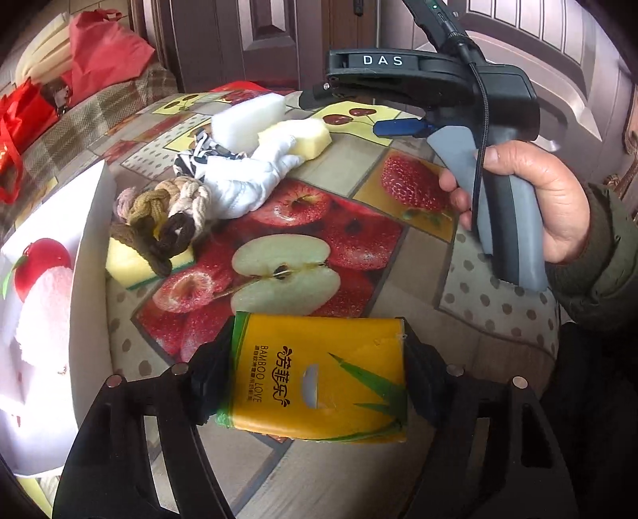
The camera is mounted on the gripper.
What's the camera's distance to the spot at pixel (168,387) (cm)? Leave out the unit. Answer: 6.1
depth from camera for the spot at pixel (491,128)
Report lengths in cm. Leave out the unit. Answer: 10.3
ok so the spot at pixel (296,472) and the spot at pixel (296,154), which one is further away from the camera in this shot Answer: spot at pixel (296,154)
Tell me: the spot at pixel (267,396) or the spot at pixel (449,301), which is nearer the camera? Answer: spot at pixel (267,396)
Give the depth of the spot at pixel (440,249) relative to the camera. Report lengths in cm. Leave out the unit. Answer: 15.2
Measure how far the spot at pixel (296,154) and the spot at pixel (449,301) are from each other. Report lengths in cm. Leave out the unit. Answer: 16.1
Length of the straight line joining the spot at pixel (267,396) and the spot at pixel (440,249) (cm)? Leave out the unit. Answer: 13.8
